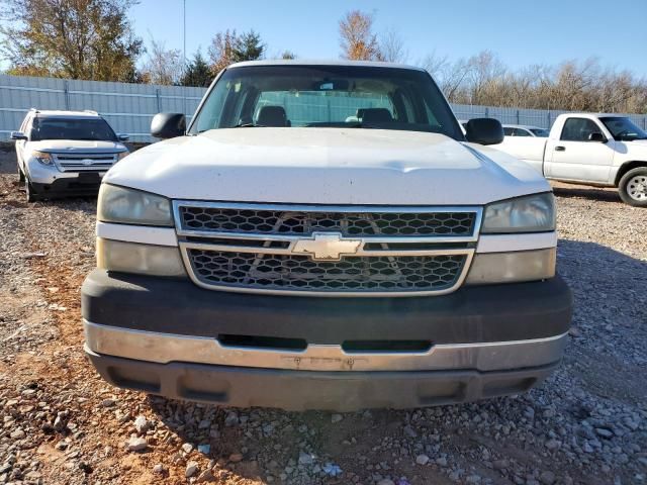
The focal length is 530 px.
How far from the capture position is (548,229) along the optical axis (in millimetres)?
2258

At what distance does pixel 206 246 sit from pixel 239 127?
1671 mm

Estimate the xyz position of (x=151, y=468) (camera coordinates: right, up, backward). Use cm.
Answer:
(-77, -101, -236)

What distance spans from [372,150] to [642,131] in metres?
11.6

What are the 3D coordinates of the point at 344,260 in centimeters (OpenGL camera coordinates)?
(8, -7, -208)

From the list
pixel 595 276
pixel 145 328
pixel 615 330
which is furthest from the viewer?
pixel 595 276

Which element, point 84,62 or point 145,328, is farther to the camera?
point 84,62

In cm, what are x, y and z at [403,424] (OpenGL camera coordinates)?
(41, -94, -271)

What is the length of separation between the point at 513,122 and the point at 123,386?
2832 centimetres

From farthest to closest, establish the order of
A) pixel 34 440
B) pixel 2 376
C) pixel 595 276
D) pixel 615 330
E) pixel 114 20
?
pixel 114 20 > pixel 595 276 > pixel 615 330 > pixel 2 376 > pixel 34 440

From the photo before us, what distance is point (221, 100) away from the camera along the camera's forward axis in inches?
151

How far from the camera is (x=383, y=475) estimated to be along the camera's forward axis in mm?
2334

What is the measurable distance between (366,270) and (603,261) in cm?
512

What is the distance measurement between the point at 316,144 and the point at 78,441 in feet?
6.01

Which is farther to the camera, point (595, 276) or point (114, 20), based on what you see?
point (114, 20)

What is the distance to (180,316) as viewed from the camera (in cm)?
203

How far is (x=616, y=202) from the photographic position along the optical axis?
11680 mm

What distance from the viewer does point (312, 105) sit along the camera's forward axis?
3.82m

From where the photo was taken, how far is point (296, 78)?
153 inches

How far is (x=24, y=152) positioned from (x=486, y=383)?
1006 centimetres

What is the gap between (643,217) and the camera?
953cm

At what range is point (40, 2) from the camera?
26.8m

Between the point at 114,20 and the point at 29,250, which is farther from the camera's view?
the point at 114,20
